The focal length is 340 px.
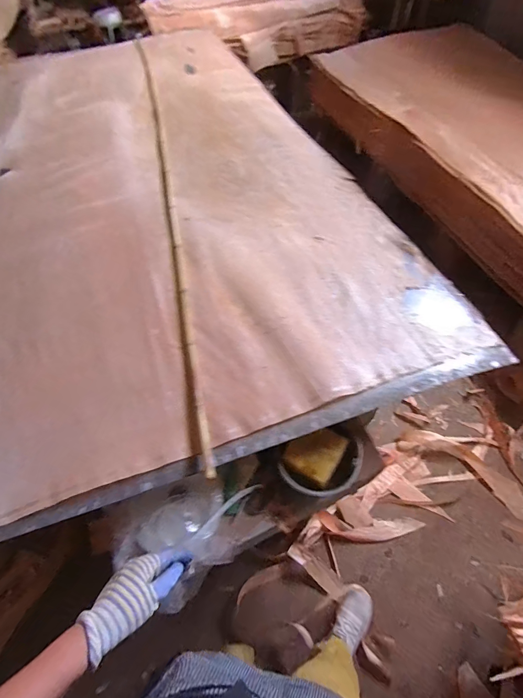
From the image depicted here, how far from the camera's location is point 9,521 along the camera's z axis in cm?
58.3

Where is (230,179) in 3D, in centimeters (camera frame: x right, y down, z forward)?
(-10.1, -55.5, 111.3)

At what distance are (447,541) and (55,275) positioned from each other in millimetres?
1536

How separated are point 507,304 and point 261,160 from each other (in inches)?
52.43

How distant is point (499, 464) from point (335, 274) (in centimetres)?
111.1

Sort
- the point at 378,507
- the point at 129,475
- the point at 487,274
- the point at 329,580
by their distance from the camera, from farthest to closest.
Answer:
the point at 487,274 > the point at 378,507 > the point at 329,580 > the point at 129,475

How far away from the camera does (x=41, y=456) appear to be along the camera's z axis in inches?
24.77

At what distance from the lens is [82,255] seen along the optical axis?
3.114 feet

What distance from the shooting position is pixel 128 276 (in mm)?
887

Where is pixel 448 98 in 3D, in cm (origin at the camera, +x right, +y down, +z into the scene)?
(111.9, -149.2, 202.5)

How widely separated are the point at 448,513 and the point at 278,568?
0.658m

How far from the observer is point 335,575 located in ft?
3.796

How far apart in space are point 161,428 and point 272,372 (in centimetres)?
24.4

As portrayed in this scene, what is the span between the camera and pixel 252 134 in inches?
49.03

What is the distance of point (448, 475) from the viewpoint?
1.315 meters

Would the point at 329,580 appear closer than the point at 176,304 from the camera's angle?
No

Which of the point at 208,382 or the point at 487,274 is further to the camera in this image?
the point at 487,274

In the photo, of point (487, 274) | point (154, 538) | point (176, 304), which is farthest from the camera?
point (487, 274)

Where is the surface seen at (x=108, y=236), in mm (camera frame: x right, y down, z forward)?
(-426, -313, 944)

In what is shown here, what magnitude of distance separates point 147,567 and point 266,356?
1.345ft

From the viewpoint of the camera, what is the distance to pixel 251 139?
1.228m

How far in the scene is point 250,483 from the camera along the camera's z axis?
767mm

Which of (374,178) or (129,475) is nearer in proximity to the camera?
(129,475)
